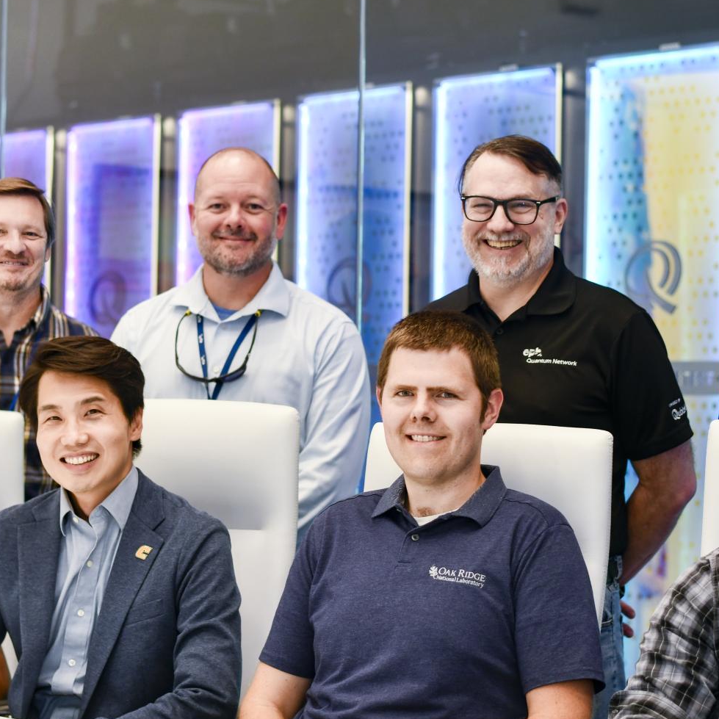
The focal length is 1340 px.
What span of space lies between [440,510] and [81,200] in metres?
4.08

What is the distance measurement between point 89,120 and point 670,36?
269 centimetres

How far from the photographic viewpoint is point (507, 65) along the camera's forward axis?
487cm

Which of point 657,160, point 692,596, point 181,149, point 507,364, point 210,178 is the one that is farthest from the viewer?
point 181,149

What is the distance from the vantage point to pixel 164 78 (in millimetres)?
5810

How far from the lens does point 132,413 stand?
7.96 feet

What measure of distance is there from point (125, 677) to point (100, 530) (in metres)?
0.26

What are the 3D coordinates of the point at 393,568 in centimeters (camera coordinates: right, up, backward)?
(6, -34, -220)

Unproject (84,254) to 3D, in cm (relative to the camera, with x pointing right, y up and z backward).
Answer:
(-123, 47, -597)

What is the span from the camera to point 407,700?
2.10m

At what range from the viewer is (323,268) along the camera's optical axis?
5258 mm

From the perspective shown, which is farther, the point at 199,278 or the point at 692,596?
the point at 199,278

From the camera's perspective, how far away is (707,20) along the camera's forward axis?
4406 mm

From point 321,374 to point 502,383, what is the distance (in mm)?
554

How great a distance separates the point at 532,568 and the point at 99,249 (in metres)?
4.14

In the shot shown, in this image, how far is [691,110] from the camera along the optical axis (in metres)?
4.48

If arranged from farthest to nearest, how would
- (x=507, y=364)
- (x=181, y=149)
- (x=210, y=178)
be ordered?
(x=181, y=149)
(x=210, y=178)
(x=507, y=364)

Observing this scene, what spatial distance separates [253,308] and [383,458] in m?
0.80

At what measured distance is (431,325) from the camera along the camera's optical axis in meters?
2.28

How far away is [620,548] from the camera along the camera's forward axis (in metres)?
2.65

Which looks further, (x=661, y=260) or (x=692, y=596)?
(x=661, y=260)

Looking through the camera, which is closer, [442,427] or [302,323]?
[442,427]

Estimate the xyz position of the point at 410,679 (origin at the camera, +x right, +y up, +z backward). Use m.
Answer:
(0.08, -0.50, -2.11)
